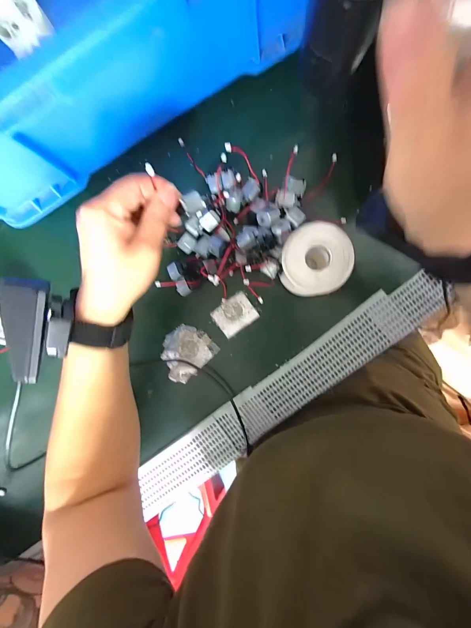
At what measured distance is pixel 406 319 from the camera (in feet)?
1.02

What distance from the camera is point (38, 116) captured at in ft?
0.73

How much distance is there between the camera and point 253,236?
289 millimetres

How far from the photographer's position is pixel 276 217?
11.09 inches

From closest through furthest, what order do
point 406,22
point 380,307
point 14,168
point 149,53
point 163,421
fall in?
point 406,22 < point 149,53 < point 14,168 < point 380,307 < point 163,421

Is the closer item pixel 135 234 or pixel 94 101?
pixel 135 234

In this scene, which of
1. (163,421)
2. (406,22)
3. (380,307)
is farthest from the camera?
(163,421)

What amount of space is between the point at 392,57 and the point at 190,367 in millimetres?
304

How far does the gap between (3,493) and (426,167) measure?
0.54 metres

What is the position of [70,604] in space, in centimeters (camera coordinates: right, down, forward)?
(-11.0, 19.3, 18.8)

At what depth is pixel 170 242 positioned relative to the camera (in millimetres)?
330

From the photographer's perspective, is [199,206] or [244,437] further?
[244,437]

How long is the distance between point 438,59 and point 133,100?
0.838 feet

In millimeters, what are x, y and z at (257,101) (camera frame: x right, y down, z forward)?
(25, -234, 311)

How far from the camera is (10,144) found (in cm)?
23.2

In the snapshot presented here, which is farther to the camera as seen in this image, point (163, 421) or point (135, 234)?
point (163, 421)

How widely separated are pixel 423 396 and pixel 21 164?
20.59 inches

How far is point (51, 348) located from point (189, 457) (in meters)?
0.22

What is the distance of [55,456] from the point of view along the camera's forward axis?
9.79 inches

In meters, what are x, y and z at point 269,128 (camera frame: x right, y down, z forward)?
(0.038, -0.206, 0.314)

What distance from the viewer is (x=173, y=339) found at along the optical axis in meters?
0.33

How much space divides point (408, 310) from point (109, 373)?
0.31 metres

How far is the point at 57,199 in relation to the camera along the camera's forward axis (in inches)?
12.07
